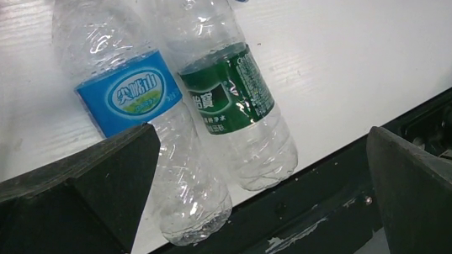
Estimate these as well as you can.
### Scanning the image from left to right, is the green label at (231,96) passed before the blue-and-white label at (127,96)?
no

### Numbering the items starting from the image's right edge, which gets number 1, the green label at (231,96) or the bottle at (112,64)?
the green label

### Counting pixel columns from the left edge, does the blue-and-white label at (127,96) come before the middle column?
yes

